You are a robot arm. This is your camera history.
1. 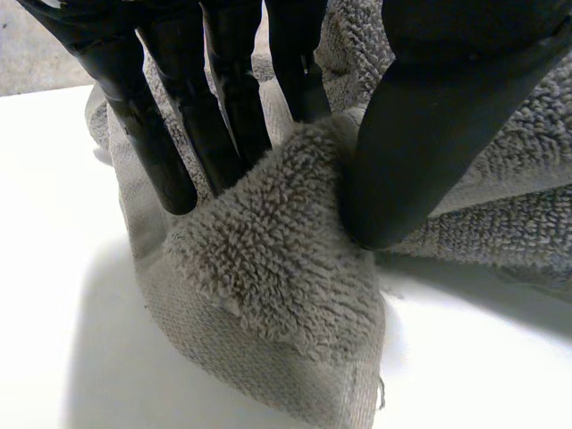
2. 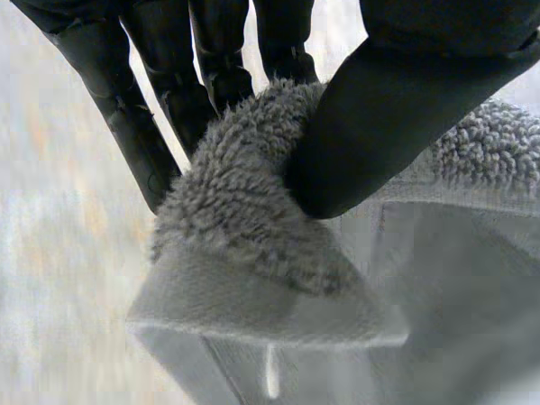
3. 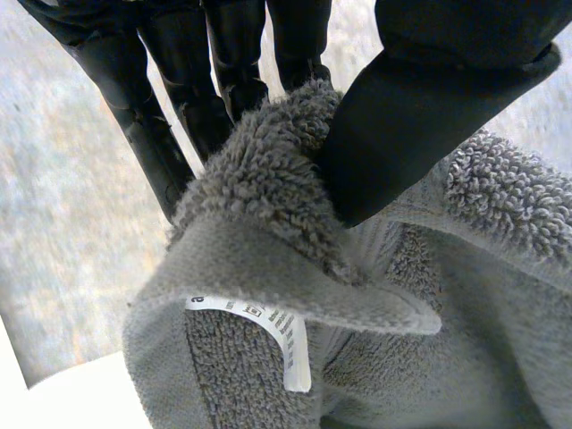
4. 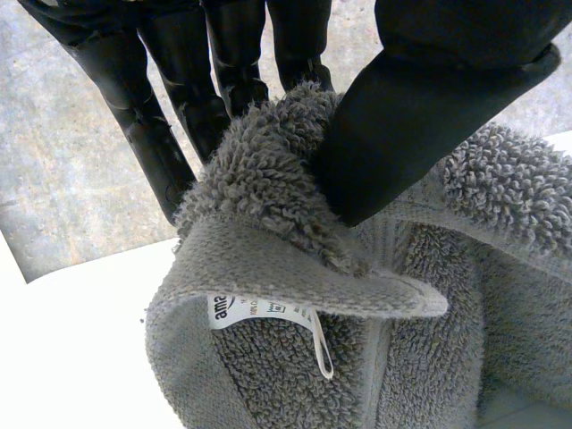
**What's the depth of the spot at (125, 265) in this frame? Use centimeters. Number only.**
58.3

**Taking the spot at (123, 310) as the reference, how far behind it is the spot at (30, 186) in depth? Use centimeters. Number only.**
13.3

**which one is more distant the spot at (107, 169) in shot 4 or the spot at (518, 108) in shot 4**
spot at (518, 108) in shot 4

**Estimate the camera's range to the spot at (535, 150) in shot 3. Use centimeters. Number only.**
84.9

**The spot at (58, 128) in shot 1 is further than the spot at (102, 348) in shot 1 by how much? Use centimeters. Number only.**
18.2

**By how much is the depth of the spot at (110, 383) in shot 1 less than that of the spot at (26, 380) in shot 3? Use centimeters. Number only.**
34.3

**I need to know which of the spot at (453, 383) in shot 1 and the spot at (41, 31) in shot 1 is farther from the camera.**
spot at (41, 31) in shot 1

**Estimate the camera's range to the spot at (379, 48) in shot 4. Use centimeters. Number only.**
67.3

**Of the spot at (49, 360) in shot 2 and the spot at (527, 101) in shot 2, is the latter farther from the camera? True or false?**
true

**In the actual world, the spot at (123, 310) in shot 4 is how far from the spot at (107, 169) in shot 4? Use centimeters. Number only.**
27.8

